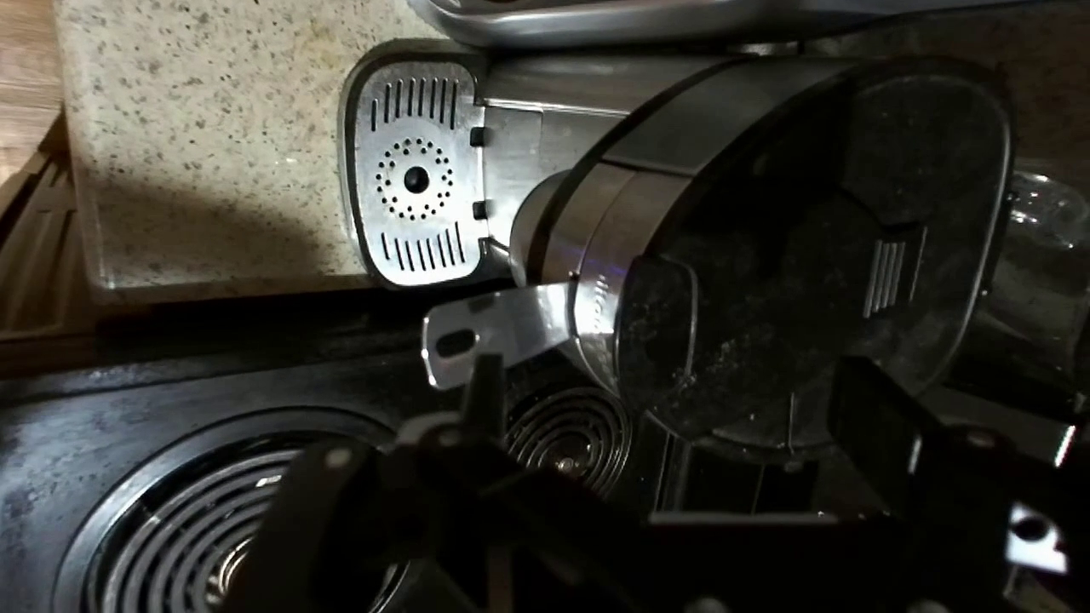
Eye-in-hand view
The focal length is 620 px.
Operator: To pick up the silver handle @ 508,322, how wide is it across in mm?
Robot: 24 millimetres
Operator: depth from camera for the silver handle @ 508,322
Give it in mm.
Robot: 195 millimetres
